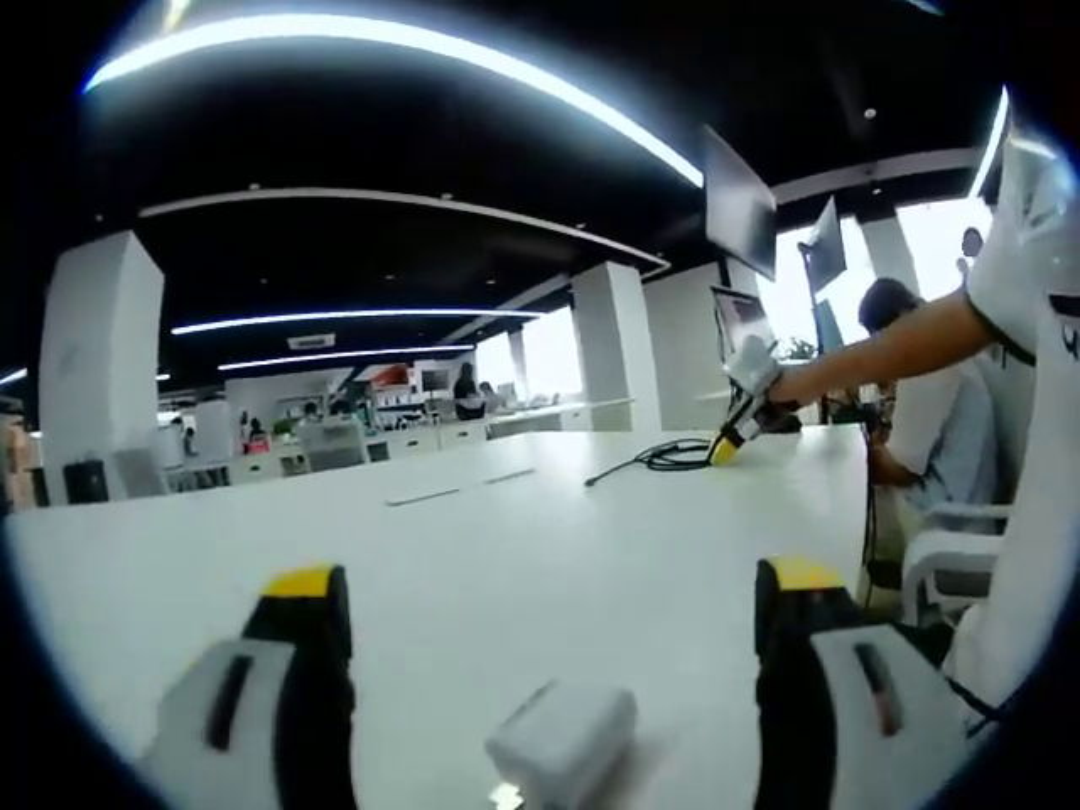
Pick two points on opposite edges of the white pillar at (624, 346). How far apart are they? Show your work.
Real size ≈ 98.0 cm
Edge pixels: (581, 353), (650, 343)
Apparent size = √((650 − 581)² + (353 − 343)²) = 70 px
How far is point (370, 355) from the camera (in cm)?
590.0
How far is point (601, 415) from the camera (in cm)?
448.8
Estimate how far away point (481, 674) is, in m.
0.151
